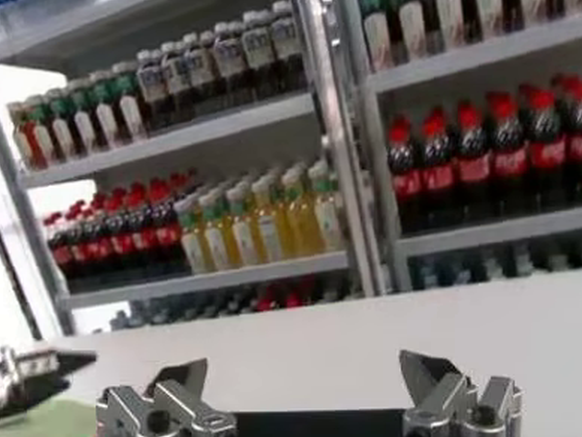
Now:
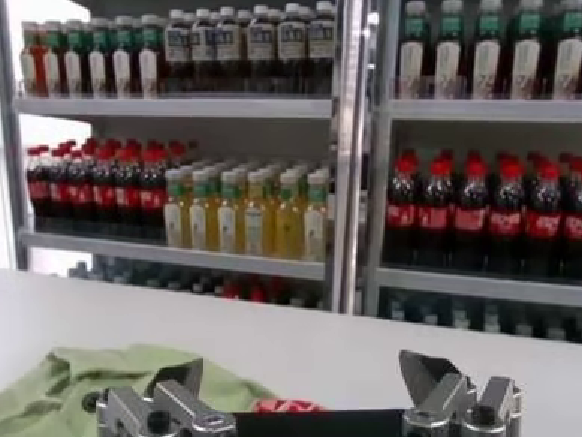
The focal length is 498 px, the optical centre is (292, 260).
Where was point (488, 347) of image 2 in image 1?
[521, 296]
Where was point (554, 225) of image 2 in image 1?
[560, 151]
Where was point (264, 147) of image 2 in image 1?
[260, 155]
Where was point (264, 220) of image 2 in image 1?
[277, 225]
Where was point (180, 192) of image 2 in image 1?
[192, 220]
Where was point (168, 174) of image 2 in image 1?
[176, 206]
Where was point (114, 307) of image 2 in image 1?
[160, 346]
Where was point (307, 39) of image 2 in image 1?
[272, 41]
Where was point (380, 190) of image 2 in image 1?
[382, 165]
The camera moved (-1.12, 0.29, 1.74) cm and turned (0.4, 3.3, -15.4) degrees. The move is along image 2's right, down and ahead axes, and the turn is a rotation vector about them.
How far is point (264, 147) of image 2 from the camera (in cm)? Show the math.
Same point in image 1: (260, 155)
Lens distortion: small
With the camera's turn undone = (260, 155) rotated by (-0.4, -3.3, 15.4) degrees = (260, 150)
Shift in x = 260 - 264 = -4 px, too small to triangulate
Estimated depth ≈ 145.6 cm
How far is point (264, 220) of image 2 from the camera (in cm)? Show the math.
Same point in image 1: (277, 225)
Lens distortion: small
With the camera's turn undone = (277, 225) rotated by (-0.4, -3.3, 15.4) degrees = (258, 222)
Shift in x = 258 - 264 = -6 px, too small to triangulate
Estimated depth ≈ 116.5 cm
